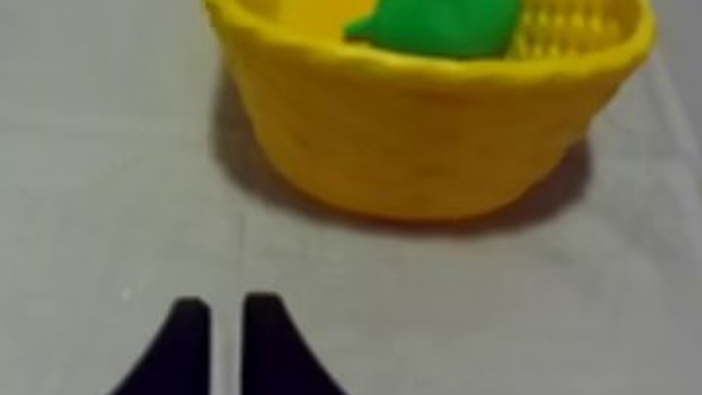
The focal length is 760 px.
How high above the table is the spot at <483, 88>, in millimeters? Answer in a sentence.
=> Its height is 95 millimetres.
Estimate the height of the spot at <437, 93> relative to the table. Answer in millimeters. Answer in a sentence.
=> It's 92 millimetres up.
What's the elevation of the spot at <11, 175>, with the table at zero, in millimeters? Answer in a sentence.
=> It's 0 millimetres up.
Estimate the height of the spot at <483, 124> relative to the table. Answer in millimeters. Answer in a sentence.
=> It's 76 millimetres up.
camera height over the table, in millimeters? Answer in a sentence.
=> The camera is at 261 millimetres.
